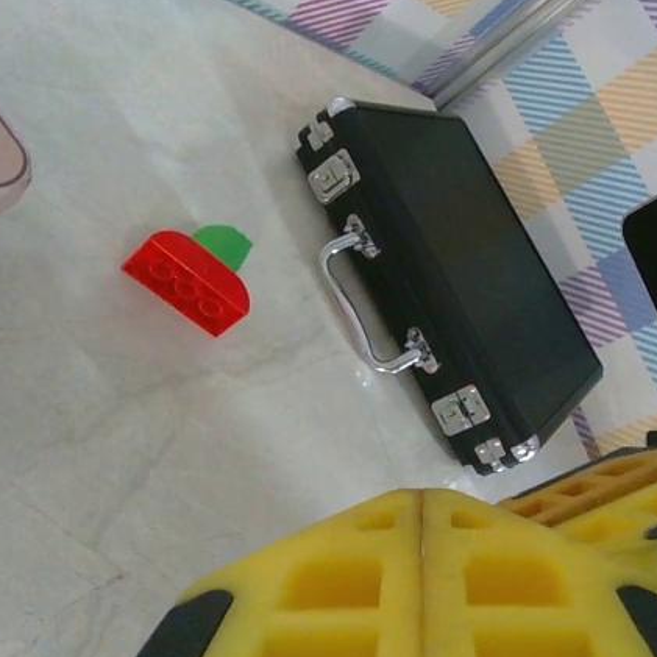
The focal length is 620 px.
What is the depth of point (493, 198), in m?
0.574
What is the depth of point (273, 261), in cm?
41.3
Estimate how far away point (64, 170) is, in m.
0.325
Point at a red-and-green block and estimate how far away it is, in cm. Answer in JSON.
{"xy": [188, 278], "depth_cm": 32.4}
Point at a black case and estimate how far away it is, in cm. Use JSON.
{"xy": [456, 275], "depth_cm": 45.4}
